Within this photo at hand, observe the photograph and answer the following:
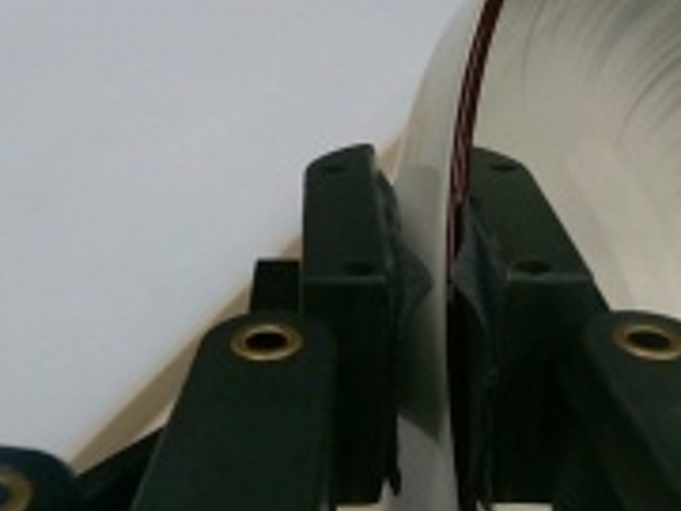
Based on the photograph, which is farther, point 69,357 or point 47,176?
point 47,176

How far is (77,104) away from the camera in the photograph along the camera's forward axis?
1.153 ft

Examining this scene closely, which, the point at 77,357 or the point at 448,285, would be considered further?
the point at 77,357

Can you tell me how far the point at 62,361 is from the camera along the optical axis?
27.9cm

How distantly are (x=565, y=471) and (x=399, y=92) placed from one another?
313 mm

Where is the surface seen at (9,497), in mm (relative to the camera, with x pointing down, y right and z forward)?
(18, -25, 62)

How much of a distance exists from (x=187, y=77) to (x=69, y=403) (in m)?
0.164

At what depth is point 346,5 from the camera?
414 mm

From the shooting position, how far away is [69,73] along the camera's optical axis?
0.362m

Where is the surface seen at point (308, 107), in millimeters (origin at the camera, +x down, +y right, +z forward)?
(-66, -14, 367)

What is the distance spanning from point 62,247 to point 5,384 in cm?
5.7

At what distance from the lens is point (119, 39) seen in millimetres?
379

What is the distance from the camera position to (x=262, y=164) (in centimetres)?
34.3

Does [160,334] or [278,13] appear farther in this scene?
[278,13]

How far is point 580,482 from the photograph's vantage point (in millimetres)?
78

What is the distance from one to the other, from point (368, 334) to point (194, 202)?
9.90 inches

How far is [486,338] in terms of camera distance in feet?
0.280

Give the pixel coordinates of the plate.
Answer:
[629, 153]
